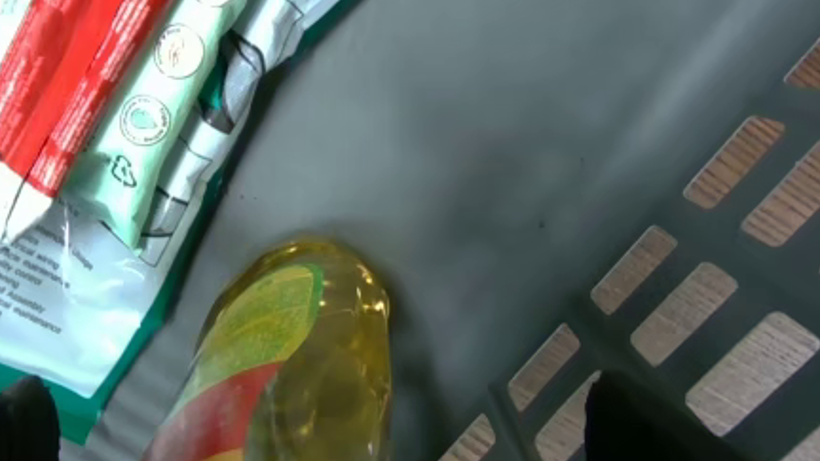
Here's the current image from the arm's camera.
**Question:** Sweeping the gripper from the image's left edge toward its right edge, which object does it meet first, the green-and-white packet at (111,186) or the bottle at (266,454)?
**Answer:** the green-and-white packet

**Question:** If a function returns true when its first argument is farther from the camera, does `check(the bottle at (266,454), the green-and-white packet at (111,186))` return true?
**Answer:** no

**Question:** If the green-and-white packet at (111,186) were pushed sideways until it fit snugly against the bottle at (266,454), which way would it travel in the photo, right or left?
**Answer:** right

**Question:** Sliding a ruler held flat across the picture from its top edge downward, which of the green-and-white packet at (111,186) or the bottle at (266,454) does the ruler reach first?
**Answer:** the green-and-white packet

